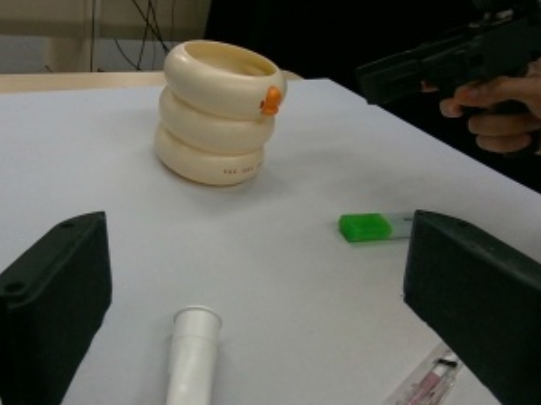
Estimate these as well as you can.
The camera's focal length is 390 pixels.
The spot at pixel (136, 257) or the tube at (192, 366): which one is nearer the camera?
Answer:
The tube at (192, 366).
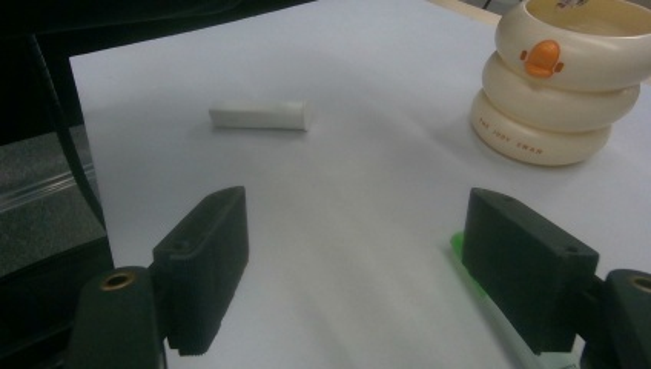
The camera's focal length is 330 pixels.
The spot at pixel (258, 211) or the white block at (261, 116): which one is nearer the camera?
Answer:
The spot at pixel (258, 211).
